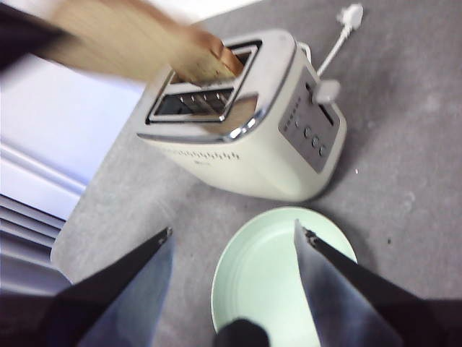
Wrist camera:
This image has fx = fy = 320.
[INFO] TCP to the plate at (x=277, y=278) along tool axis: 21.8cm
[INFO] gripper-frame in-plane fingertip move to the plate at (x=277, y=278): Right by 5.2cm; down by 20.0cm
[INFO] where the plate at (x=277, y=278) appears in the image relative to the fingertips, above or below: Below
